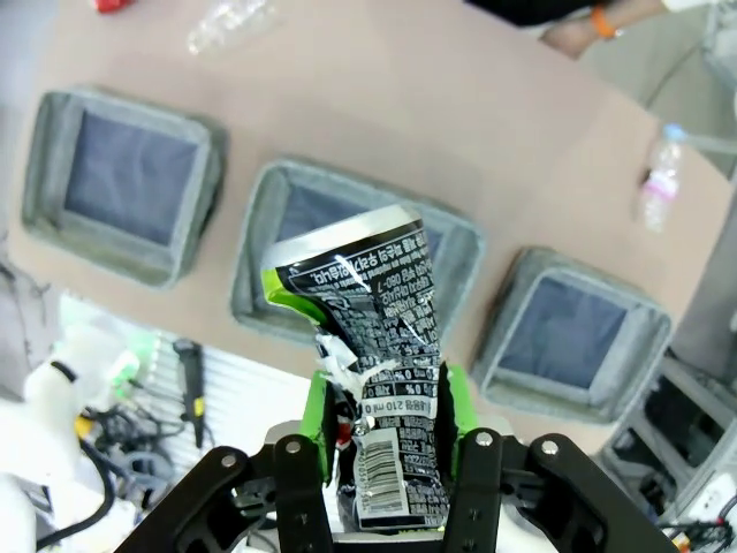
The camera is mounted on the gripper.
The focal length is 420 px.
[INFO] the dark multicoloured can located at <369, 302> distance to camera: 11 cm
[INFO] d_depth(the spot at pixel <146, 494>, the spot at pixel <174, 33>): 40 cm
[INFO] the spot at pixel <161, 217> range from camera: 55 cm
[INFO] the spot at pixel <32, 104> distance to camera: 48 cm
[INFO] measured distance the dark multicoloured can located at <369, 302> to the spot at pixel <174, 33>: 57 cm
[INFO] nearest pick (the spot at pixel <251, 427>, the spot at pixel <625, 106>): the spot at pixel <625, 106>
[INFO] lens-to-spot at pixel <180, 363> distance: 75 cm
